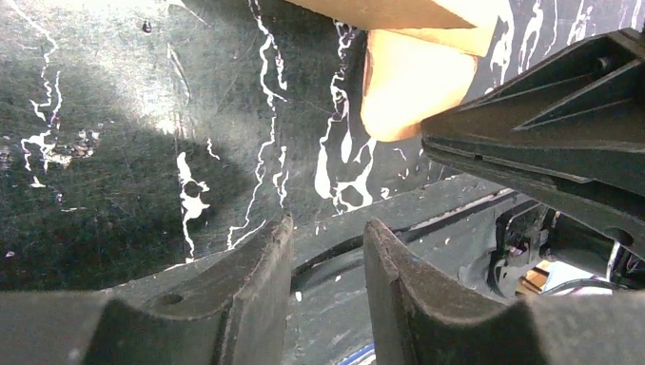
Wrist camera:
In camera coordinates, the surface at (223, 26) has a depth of 5.8 inches.
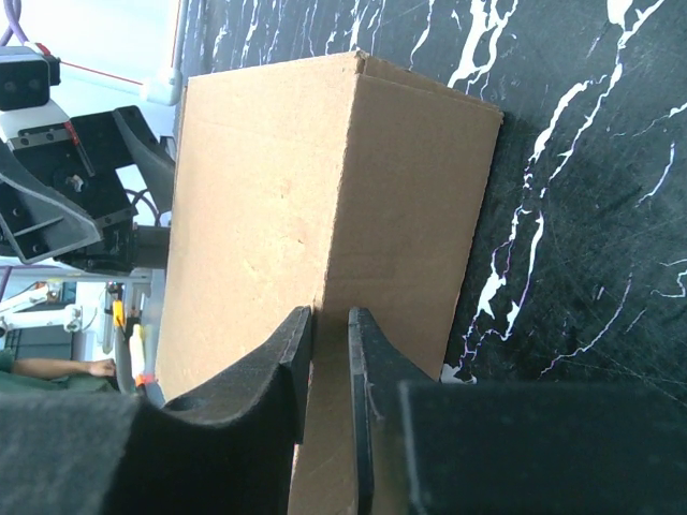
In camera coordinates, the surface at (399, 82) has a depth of 5.3 inches.
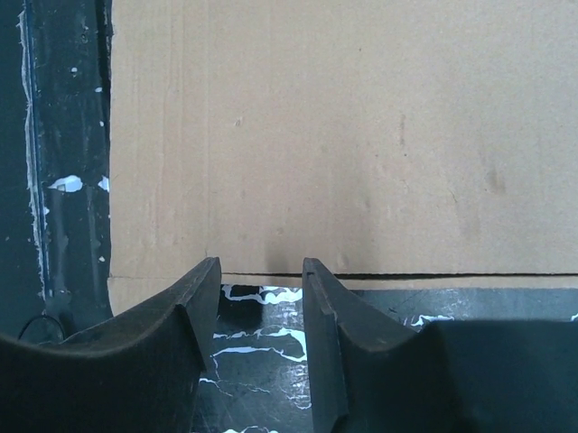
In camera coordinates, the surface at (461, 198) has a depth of 6.9 inches.
